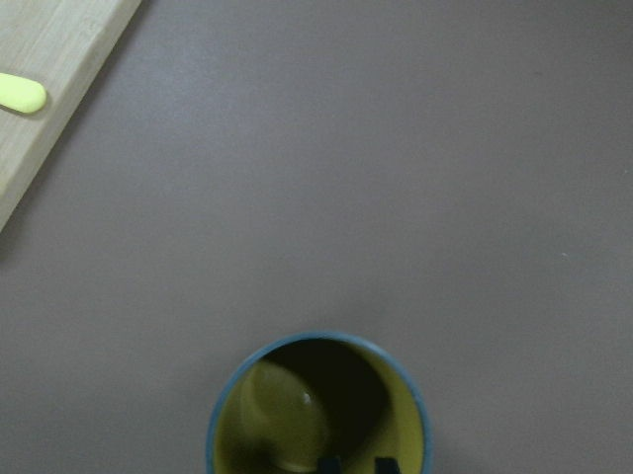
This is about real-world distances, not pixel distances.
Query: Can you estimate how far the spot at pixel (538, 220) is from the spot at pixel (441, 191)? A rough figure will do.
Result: 6 cm
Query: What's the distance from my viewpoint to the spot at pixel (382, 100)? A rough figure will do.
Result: 29 cm
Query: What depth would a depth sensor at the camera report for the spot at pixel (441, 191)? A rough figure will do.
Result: 28 cm
